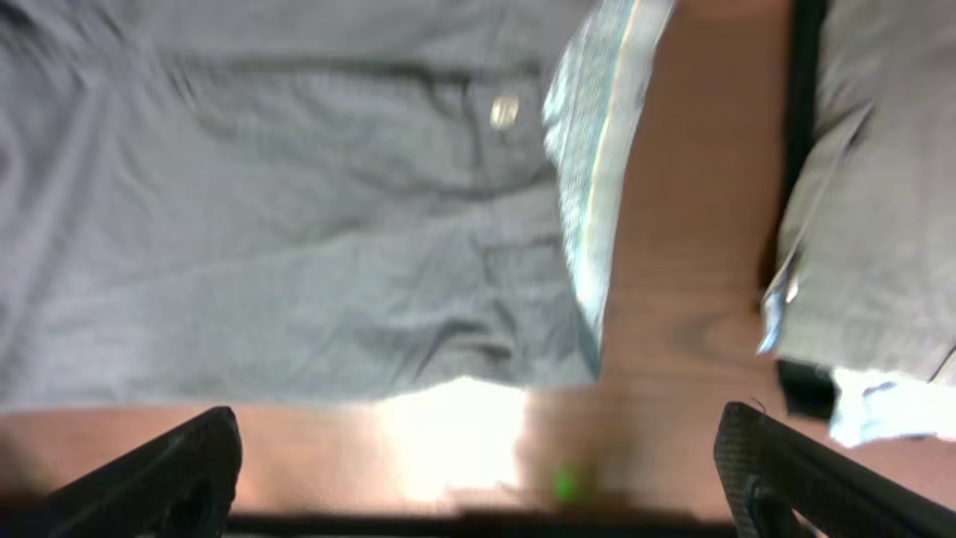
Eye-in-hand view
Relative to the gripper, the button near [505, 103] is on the right.
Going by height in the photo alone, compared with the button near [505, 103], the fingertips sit lower.
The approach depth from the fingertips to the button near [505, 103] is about 22.1 cm.
